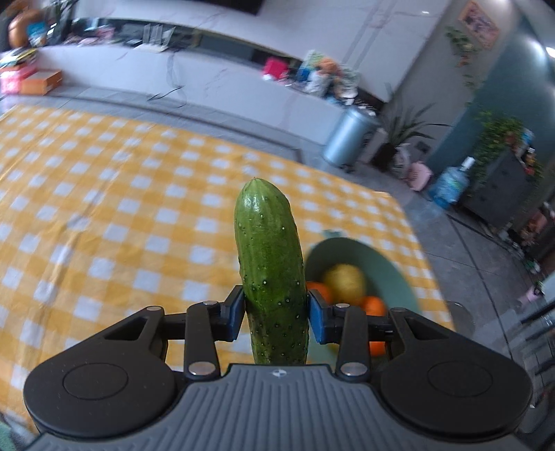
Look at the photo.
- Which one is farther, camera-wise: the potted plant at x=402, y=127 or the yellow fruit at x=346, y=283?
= potted plant
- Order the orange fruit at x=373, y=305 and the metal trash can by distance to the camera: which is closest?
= orange fruit
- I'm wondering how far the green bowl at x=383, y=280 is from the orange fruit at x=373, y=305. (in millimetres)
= 47
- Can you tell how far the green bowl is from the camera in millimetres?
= 373
